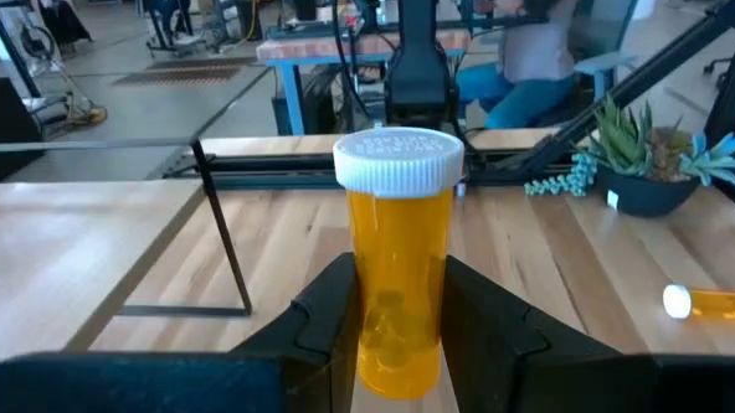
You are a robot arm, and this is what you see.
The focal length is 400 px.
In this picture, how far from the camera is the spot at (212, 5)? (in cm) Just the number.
514
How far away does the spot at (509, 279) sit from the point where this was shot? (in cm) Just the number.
39
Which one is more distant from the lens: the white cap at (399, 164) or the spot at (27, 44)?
spot at (27, 44)
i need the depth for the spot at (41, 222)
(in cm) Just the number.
27
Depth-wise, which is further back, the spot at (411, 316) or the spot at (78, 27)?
spot at (78, 27)
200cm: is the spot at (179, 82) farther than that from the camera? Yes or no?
Yes
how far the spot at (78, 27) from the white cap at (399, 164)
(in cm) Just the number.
608
